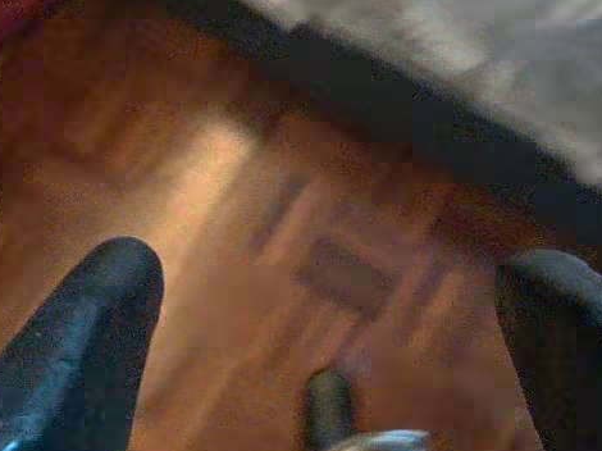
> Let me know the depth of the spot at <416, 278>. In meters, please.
0.677 m
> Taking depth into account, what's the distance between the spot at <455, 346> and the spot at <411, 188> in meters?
0.213 m
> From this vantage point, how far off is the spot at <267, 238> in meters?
0.679 m
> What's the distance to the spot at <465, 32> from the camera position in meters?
0.405 m
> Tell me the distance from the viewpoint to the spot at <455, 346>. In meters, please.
0.665 m
